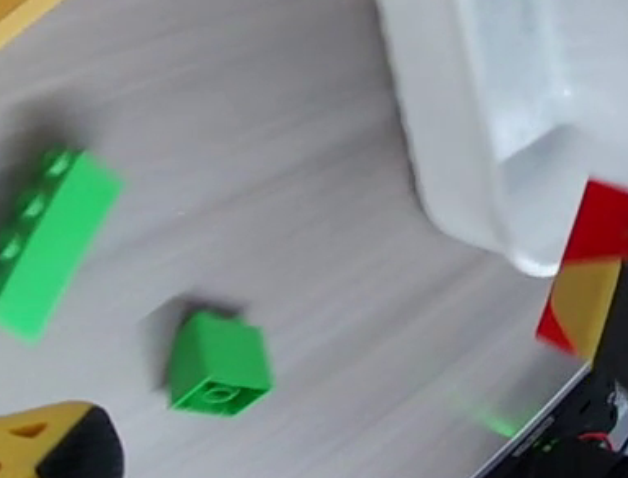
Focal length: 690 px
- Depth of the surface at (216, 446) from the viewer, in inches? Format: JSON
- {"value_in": 11.6}
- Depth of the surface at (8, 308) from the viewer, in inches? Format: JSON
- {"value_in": 7.8}
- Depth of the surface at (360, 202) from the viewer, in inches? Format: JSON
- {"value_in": 12.7}
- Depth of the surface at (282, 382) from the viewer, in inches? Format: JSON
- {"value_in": 12.2}
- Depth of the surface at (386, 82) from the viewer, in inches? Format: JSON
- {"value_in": 12.6}
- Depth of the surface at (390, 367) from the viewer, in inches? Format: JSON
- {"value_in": 13.9}
